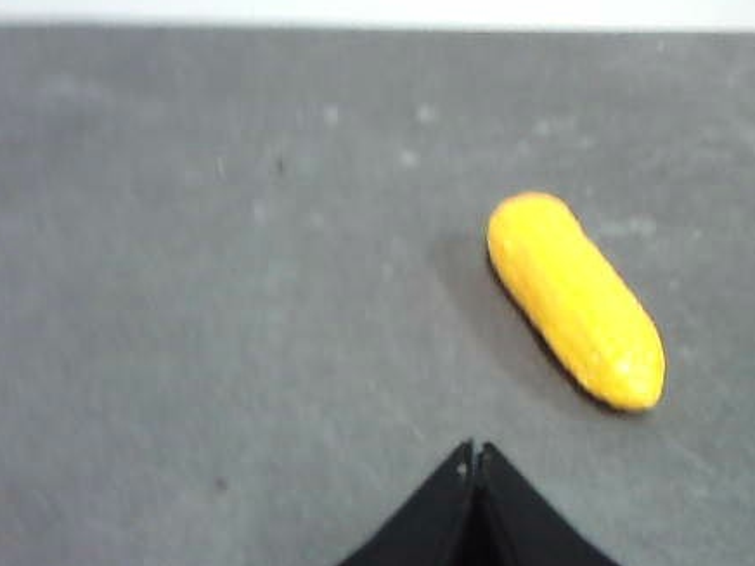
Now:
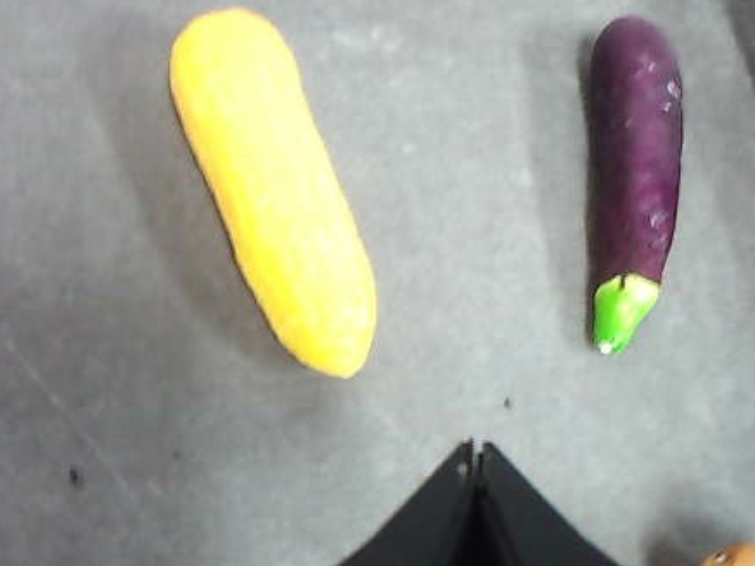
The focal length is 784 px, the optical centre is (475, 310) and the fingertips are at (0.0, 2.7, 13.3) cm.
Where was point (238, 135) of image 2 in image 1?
[539, 253]
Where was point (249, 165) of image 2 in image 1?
[549, 267]
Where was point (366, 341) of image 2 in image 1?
[658, 374]
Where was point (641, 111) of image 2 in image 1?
out of view
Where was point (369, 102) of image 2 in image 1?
[635, 261]
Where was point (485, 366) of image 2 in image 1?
out of view
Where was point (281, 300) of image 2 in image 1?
[582, 347]
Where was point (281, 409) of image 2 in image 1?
[593, 446]
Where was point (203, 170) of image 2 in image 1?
[515, 293]
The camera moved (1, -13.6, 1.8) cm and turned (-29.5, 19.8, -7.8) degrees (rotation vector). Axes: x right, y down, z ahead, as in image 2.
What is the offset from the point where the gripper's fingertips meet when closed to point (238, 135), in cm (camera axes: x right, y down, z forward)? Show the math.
Match in image 1: (539, 253)
Lens distortion: small
With the camera's turn undone = (539, 253) rotated by (29.5, -19.8, 7.8) degrees = (284, -235)
Shift in y = -235 - 135 = -370 px
Pixels from centre = -235 - 310 = -545 px
Depth = (focal length * move down - pixels from centre * move ahead) / shift = (784 * (-13.6) - (-545) * 1.8) / (-370) = (-10662.4 - (-981)) / (-370) = -9681.4 / (-370) = 26.2 cm
Right of the camera = (x - centre x) * depth / focal length = (238 - 475) * 26.2 / 784 = -7.9 cm
Down from the camera = (y - centre y) * depth / focal length = (135 - 310) * 26.2 / 784 = -5.8 cm
Offset = (right, down, depth) - fingertips = (-7.9, -5.8, 26.2) - (0.0, 2.7, 13.3) = (-7.9, -8.5, 12.9) cm
Between the fingers? no
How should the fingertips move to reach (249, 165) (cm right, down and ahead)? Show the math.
Match in image 1: (549, 267)
Lens distortion: small
With the camera's turn undone = (549, 267) rotated by (29.5, -19.8, 7.8) degrees = (295, -211)
Shift in y = -211 - 165 = -376 px
Pixels from centre = -211 - 310 = -521 px
Depth = (focal length * move down - pixels from centre * move ahead) / shift = (784 * (-13.6) - (-521) * 1.8) / (-376) = (-10662.4 - (-937.8)) / (-376) = -9724.6 / (-376) = 25.9 cm
Right of the camera = (x - centre x) * depth / focal length = (249 - 475) * 25.9 / 784 = -7.5 cm
Down from the camera = (y - centre y) * depth / focal length = (165 - 310) * 25.9 / 784 = -4.8 cm
Offset = (right, down, depth) - fingertips = (-7.5, -4.8, 25.9) - (0.0, 2.7, 13.3) = (-7.5, -7.5, 12.6) cm
Between the fingers? no
